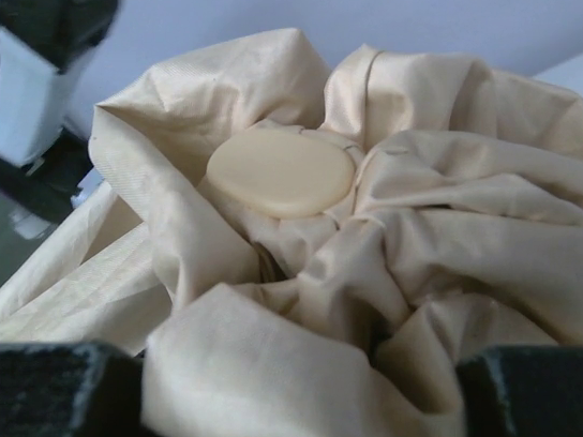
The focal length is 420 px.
Camera-to-spot at pixel column 158, row 34 range in cm? Round it.

65 cm.

Distance from camera to the spot at pixel column 557, row 65 minus distance to the spot at pixel column 59, row 2: what is it in cm? Round it.

43 cm.

The spot at pixel column 139, row 58 closer than 50 cm to the lens? Reply YES or NO.

NO.

How far does the camera sit from the spot at pixel column 421, row 142 in cm? Round it.

9 cm.

Could you tell me how far apart the spot at pixel column 211, row 38 and the spot at pixel column 421, row 142 really are in cm? Round it.

64 cm.

How far is the spot at pixel column 557, row 65 to the spot at pixel column 158, row 34 in cm? Round it.

68 cm.

Can you measure the spot at pixel column 59, row 2 to the spot at pixel column 139, row 58 in cm? Round it.

39 cm.

The spot at pixel column 446, row 16: more than 90 cm from the lens or not? Reply YES or NO.

NO.

